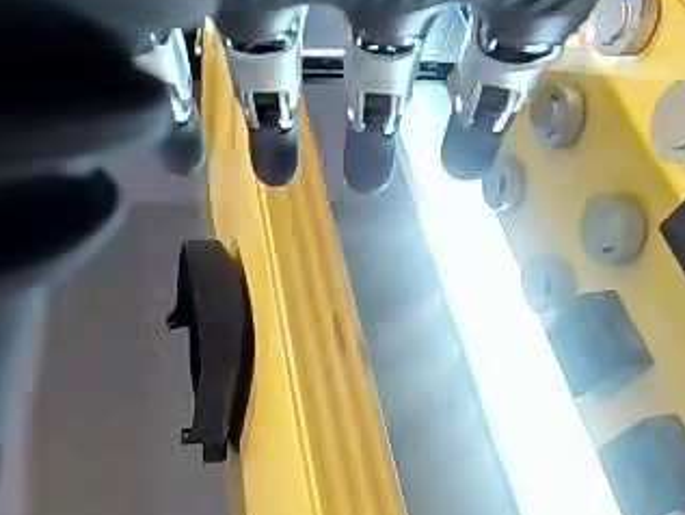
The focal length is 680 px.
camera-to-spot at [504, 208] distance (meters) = 0.916
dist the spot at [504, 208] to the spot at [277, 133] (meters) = 0.771
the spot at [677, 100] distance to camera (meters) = 0.669
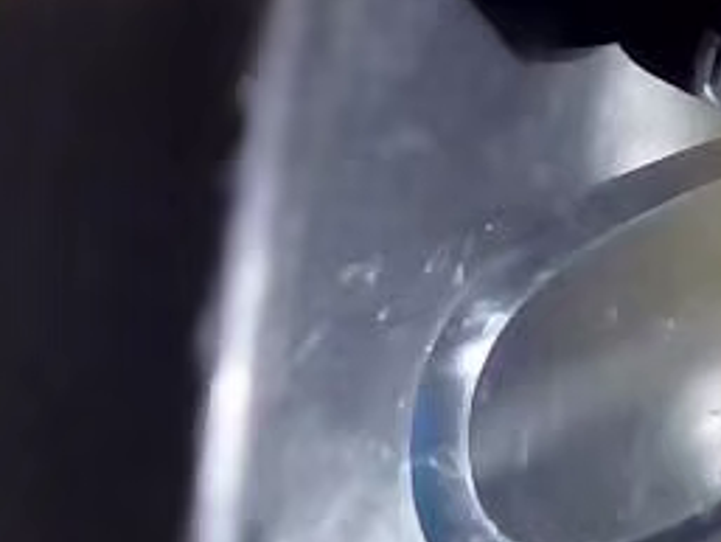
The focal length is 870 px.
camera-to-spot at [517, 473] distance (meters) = 0.104
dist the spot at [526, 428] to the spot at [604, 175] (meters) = 0.032
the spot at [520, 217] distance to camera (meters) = 0.099
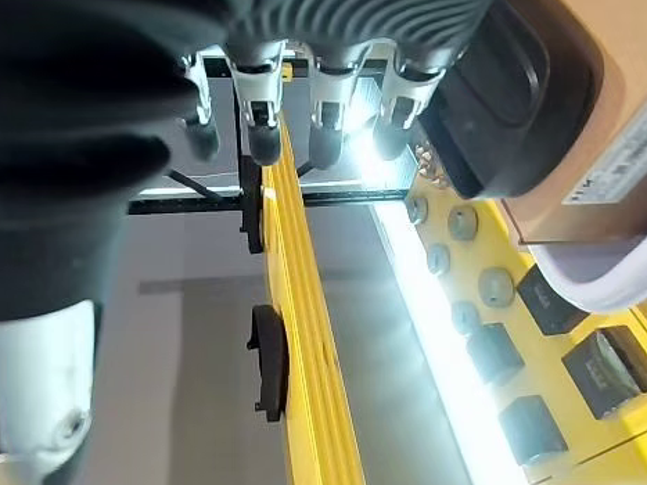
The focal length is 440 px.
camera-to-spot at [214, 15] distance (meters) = 0.064
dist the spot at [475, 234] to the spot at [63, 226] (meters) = 0.951
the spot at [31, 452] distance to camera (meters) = 0.066
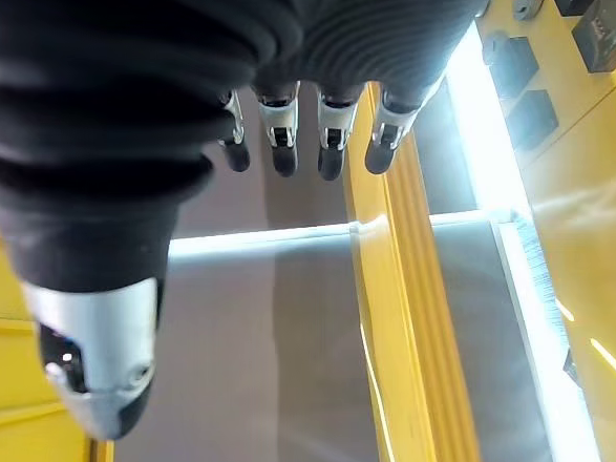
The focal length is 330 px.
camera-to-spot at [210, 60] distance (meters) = 0.056
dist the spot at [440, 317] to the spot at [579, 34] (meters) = 0.607
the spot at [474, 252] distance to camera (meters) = 0.938
